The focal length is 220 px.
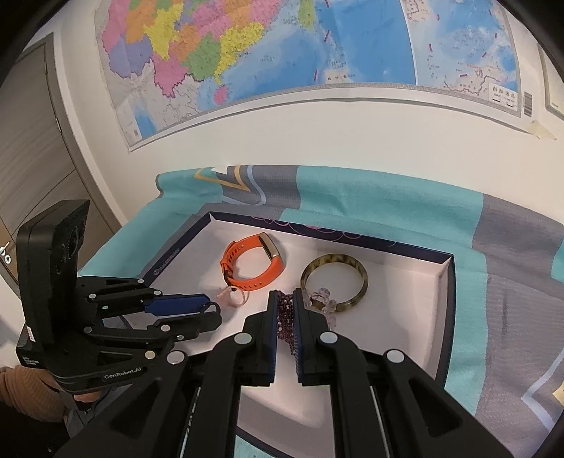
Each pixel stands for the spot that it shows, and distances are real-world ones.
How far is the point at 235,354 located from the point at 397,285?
0.524 ft

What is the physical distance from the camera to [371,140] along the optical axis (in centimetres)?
22.3

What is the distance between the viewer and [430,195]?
0.21 m

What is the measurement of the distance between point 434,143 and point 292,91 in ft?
0.60

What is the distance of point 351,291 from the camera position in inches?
7.19

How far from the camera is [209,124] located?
0.33 meters

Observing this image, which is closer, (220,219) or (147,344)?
(147,344)

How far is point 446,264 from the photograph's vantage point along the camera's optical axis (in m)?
0.15

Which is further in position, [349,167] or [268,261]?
[349,167]

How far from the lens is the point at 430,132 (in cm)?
17.4

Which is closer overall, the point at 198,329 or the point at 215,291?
the point at 198,329

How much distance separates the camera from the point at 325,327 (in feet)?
0.29

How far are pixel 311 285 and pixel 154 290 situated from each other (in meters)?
0.14

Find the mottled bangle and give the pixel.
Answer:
[335,278]

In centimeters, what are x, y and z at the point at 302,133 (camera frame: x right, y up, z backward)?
(2.6, 14.9, -26.4)

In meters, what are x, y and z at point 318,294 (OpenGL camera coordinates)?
(0.030, -0.042, -0.174)

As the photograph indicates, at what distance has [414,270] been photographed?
0.17 meters

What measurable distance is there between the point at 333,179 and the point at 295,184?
0.187 feet
